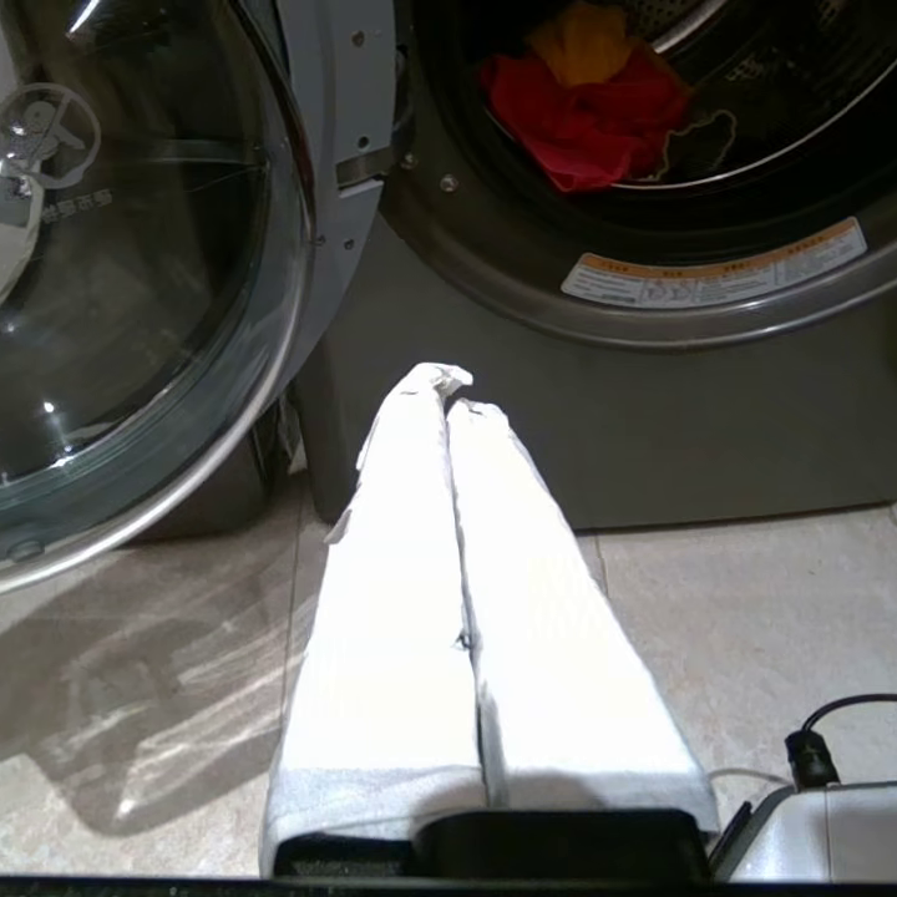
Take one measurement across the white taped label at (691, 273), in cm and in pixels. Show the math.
True size ≈ 23.5 cm
Endpoints: (562, 291), (865, 250)
Apparent size = √((865 - 562)² + (291 - 250)²) = 306 px
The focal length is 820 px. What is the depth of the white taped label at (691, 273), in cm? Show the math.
Distance from the camera = focal length · true size / apparent size = 820 · 23.5 / 306 = 63.0 cm
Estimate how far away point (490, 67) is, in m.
0.688
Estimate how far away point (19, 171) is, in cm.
40.4
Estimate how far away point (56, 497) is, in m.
0.465
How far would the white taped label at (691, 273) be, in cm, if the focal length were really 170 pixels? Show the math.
Distance from the camera = focal length · true size / apparent size = 170 · 23.5 / 306 = 13.1 cm
